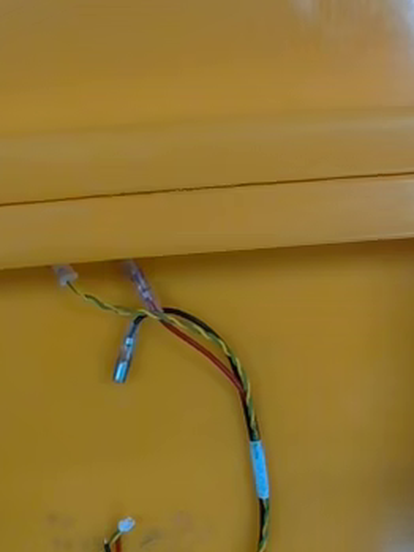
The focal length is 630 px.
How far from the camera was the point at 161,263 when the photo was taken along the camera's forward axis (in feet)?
0.712

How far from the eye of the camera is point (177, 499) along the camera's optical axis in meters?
0.229

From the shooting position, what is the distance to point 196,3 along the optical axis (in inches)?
8.19

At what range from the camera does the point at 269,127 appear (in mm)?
153

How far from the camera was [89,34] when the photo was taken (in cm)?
20.5

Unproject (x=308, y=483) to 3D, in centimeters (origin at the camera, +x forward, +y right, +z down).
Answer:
(23.5, 3.9, 7.9)

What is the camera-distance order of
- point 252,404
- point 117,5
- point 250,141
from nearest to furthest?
point 250,141, point 117,5, point 252,404

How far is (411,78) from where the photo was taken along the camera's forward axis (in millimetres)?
220

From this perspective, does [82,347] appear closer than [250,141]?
No

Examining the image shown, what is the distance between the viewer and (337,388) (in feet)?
0.759

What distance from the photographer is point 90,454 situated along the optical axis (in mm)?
223

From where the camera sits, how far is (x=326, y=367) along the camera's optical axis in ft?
0.754

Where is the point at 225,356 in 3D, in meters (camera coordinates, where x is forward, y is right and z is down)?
(0.224, 0.006, 0.029)

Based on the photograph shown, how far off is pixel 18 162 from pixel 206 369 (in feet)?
0.353

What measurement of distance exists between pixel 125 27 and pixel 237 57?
3.7 centimetres

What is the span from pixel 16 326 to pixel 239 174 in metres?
0.104

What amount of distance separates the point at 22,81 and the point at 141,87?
3.8 cm

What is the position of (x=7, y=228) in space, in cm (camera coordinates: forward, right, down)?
(14.7, -4.8, -1.1)

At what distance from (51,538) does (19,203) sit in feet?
0.466

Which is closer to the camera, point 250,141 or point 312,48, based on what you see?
point 250,141

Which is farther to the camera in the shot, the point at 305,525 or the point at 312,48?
the point at 305,525

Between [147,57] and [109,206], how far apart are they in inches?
3.10

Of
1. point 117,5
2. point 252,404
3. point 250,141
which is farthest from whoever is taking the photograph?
point 252,404
